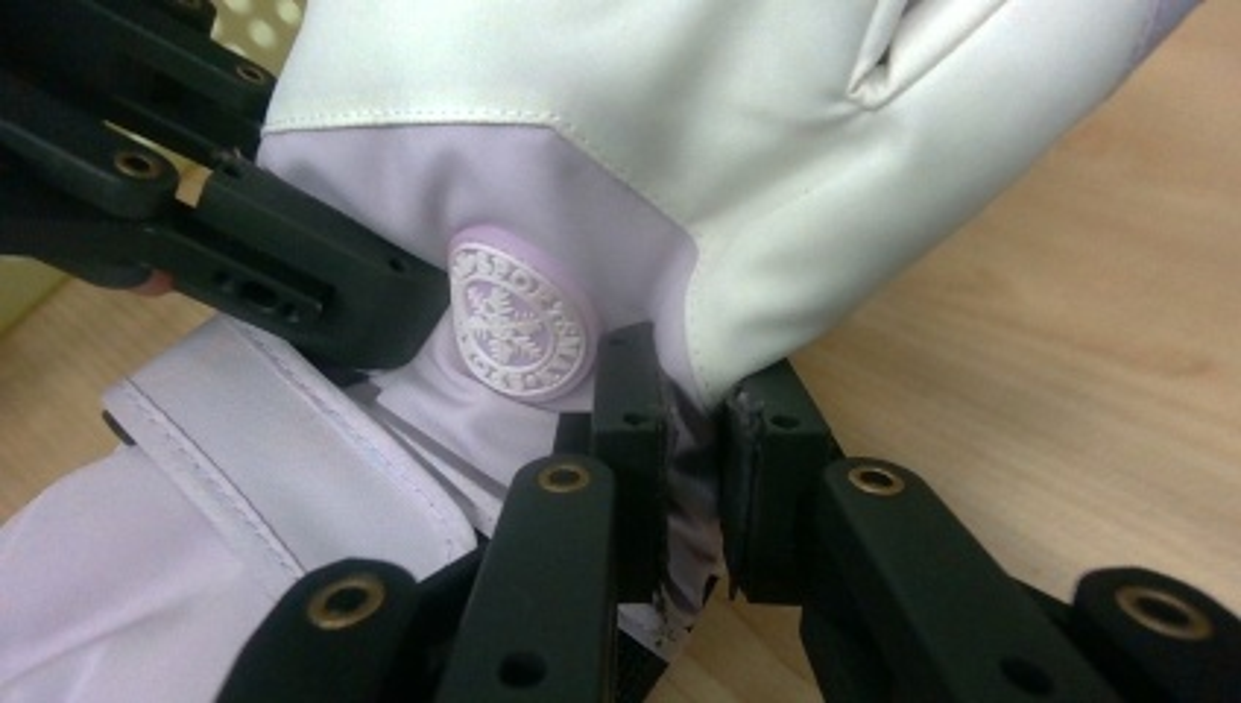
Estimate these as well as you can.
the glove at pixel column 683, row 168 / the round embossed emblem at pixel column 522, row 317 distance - 31 millimeters
